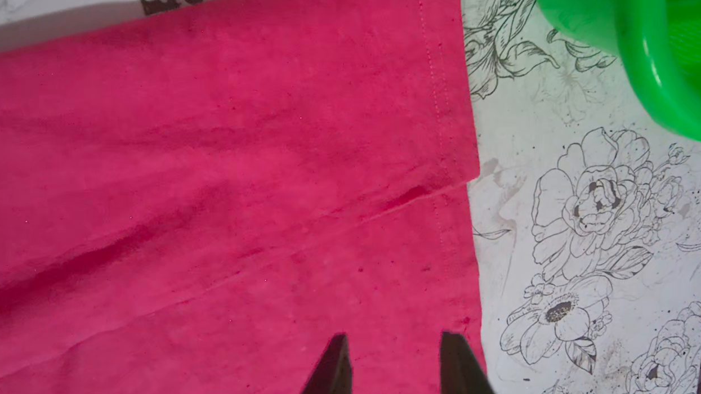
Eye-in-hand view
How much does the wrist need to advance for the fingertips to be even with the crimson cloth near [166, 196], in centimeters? 8.1
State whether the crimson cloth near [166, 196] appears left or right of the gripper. left
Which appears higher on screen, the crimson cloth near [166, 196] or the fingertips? the crimson cloth near [166, 196]
